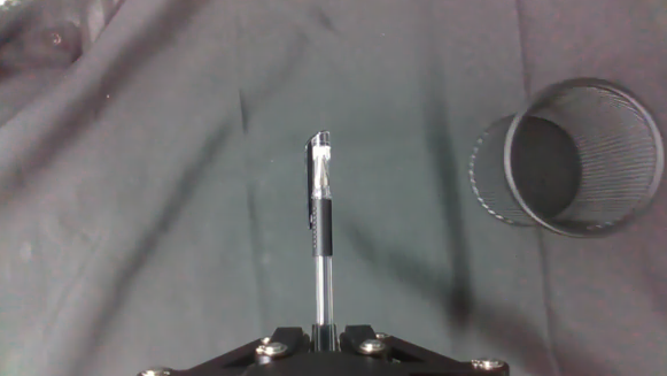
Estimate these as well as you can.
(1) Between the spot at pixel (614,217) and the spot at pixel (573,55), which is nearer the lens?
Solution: spot at pixel (614,217)
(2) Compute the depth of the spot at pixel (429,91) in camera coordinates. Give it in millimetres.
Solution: 391
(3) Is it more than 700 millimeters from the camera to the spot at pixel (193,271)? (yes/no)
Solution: no
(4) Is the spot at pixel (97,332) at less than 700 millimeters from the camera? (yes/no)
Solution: yes
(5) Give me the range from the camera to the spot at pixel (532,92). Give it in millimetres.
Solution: 389
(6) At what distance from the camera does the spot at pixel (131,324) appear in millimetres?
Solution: 388
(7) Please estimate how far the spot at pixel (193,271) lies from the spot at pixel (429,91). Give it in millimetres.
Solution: 223
